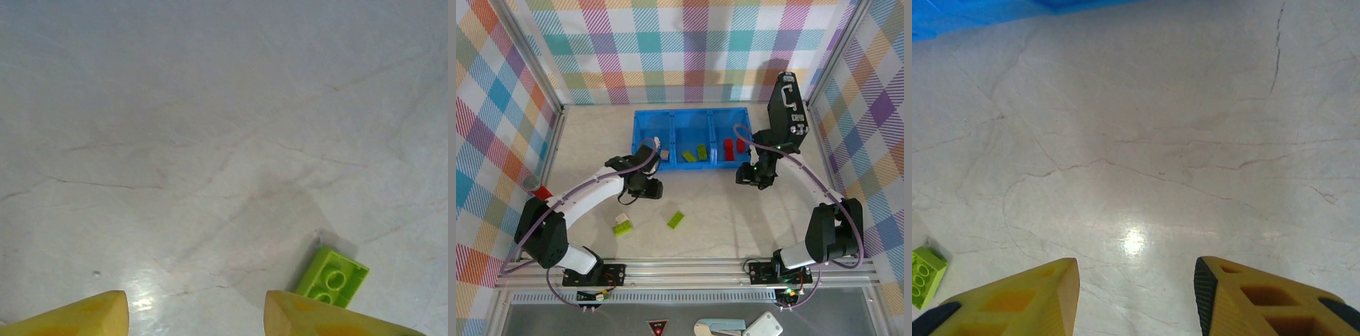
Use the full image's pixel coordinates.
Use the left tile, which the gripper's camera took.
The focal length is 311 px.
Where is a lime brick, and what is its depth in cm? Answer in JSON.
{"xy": [332, 277], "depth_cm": 19.3}
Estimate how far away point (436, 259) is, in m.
0.211
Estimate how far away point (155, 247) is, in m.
0.180
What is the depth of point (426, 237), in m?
0.206
